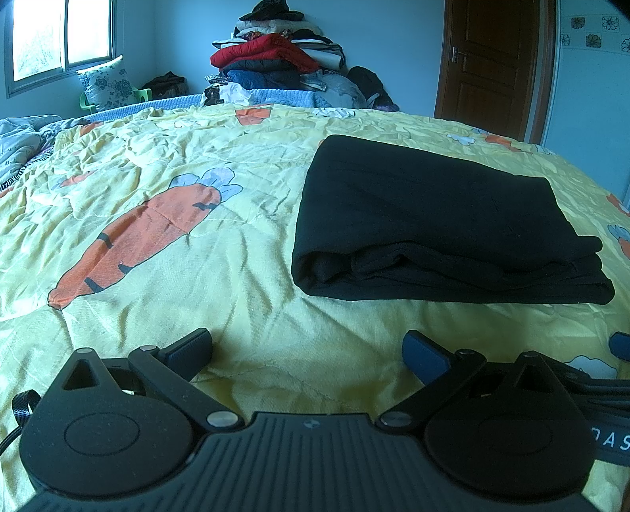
Question: Estimate the distance between the camera and the spot at (220, 240). [millimetres] Roughly is fine. Digits only.
Answer: 209

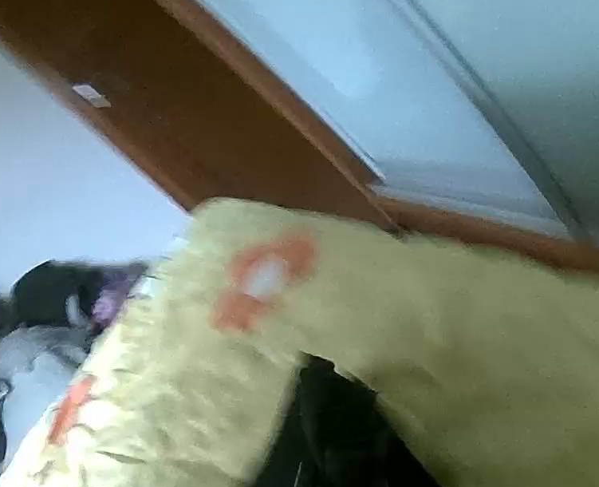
Question: Estimate the distance between the camera and the spot at (559, 192). [millimetres] Roughly is fine. Digits only.
Answer: 747

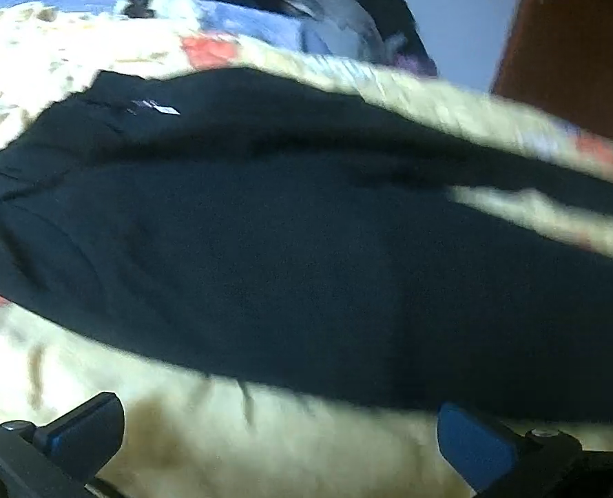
Question: Estimate the distance between the camera and the spot at (596, 462). [millimetres] Roughly is fine. Digits only.
Answer: 84

